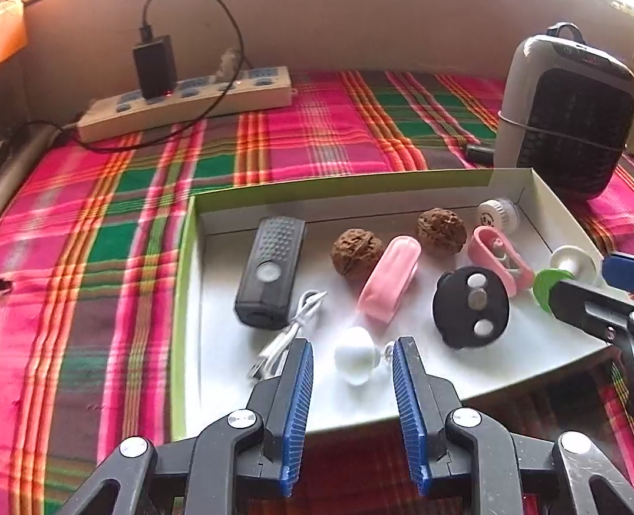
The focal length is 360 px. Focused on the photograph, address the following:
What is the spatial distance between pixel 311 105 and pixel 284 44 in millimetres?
131

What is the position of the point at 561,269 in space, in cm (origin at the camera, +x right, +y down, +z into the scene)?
(14.6, 0.8, 18.3)

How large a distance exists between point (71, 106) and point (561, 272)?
59.4cm

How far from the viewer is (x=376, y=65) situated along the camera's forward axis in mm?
459

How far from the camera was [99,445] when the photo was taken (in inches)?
5.61

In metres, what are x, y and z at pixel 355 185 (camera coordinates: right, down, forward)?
(0.023, -0.045, 0.224)

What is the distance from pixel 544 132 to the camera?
22.1 centimetres

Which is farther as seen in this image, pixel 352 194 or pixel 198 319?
pixel 352 194

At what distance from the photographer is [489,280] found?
0.579ft

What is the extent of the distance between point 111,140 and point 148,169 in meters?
0.105

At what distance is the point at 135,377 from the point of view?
0.169 metres

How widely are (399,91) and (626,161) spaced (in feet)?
1.044

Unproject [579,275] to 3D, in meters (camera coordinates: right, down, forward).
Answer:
(0.156, 0.011, 0.176)

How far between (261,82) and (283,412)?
36.0 cm

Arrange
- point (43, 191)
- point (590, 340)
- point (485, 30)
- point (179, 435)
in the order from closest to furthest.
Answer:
point (179, 435)
point (590, 340)
point (43, 191)
point (485, 30)

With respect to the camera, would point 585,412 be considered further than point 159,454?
Yes

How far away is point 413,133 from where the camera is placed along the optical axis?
33.5 centimetres

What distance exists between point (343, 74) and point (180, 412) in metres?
0.451

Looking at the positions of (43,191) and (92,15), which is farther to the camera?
(92,15)

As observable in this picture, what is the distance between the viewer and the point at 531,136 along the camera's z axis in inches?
8.92

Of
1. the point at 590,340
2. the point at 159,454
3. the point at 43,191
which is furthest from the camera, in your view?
the point at 43,191

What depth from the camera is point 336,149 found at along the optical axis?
306mm

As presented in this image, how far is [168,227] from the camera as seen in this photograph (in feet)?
0.803
